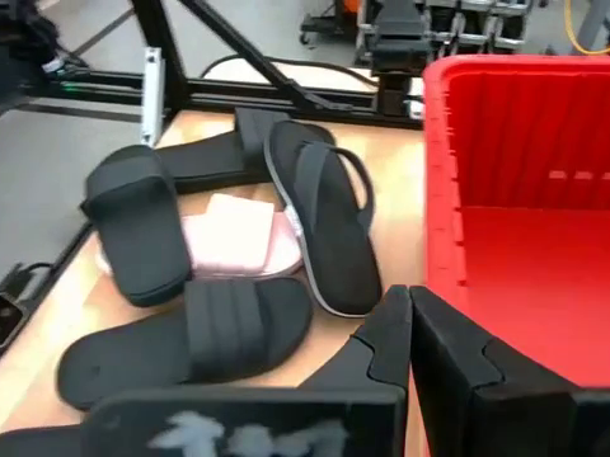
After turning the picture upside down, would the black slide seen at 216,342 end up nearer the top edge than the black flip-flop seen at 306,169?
yes

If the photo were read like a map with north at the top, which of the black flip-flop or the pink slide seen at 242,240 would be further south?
the pink slide

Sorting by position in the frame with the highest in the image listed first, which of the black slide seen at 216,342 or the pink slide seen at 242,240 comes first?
the pink slide

